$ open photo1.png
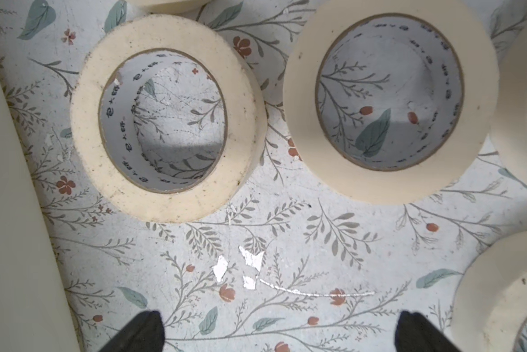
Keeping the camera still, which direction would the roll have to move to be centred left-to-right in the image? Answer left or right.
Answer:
right
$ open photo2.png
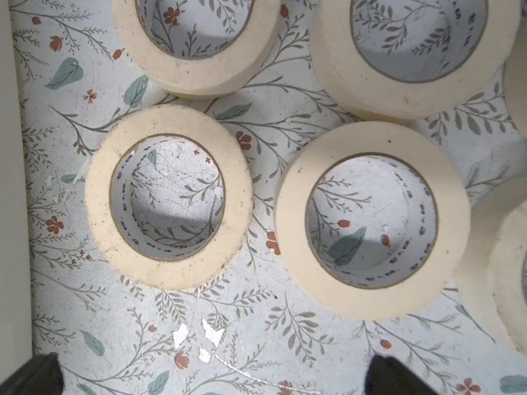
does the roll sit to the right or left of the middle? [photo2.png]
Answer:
right
